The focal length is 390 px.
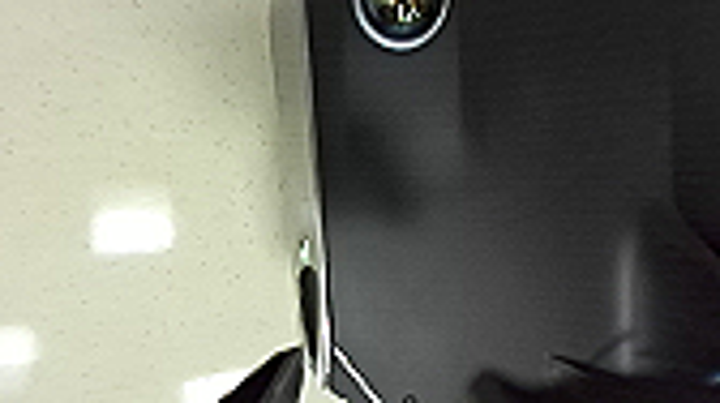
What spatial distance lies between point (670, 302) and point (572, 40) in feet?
0.569

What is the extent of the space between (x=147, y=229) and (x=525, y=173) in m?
0.444

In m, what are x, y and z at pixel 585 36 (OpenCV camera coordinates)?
(0.141, -0.104, 0.243)

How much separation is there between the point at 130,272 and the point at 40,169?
15.8cm

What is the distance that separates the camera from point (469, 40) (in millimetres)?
236

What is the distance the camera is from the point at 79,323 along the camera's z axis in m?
0.499

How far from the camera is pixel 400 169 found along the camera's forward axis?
9.29 inches

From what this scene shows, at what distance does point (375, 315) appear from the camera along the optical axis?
0.238 meters

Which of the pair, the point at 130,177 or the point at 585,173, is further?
the point at 130,177

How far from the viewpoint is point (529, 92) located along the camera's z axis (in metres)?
0.242

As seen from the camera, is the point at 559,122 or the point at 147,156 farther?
the point at 147,156

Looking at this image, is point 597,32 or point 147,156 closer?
point 597,32

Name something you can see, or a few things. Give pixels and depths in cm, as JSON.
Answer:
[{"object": "dark panel", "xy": [482, 216], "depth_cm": 24.1}, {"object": "pale speckled floor", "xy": [139, 160], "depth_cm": 47.0}]

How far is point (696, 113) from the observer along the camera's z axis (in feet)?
0.813

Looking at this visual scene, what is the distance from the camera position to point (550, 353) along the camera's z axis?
24.4 centimetres

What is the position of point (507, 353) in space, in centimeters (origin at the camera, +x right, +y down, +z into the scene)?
(9.2, 9.5, 24.2)

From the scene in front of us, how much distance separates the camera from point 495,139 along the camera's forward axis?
0.240 metres

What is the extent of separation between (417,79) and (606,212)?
0.481ft
